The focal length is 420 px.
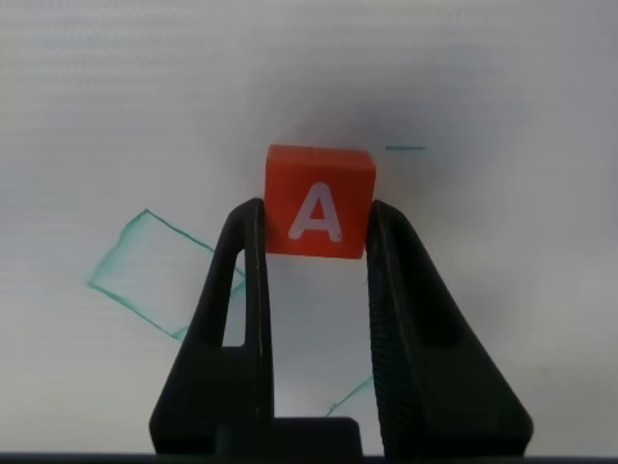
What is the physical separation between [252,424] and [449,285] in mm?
103

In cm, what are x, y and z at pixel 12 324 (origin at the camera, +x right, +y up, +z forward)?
(-11.3, -3.5, 14.9)

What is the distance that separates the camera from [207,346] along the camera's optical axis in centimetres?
8.3

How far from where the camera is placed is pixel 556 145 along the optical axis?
12.7cm

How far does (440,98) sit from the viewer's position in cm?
12.0

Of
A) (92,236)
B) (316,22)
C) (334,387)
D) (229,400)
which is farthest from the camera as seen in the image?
(334,387)

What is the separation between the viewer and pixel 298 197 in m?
0.118

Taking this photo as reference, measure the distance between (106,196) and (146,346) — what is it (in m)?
0.062

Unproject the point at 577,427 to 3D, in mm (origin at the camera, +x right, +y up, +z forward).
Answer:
(114, -83, 186)

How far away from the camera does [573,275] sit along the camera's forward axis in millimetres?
149

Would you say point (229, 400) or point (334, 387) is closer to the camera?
point (229, 400)

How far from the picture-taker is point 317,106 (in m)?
0.119

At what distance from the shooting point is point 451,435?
0.222 feet

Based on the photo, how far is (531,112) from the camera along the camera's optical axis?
12.3cm

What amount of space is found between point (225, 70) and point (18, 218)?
0.085 metres

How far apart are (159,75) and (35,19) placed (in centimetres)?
3.5

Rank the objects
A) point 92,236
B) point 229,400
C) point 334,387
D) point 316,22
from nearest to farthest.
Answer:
1. point 229,400
2. point 316,22
3. point 92,236
4. point 334,387

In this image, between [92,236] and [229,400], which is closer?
[229,400]

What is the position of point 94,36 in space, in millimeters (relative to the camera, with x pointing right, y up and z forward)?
(-58, 53, 107)

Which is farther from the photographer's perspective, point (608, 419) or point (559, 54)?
point (608, 419)

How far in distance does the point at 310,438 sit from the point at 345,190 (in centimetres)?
7.0

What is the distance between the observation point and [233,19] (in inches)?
4.23

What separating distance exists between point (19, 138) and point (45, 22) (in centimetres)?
3.5
